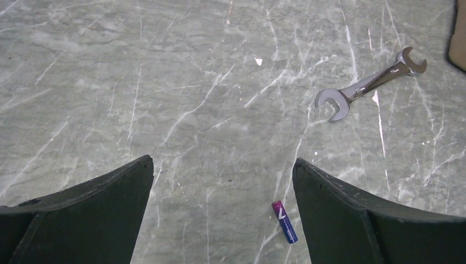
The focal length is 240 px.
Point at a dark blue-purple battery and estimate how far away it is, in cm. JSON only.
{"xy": [277, 206], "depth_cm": 24.7}
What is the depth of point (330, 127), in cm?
30.2
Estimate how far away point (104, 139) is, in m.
0.235
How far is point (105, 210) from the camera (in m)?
0.093
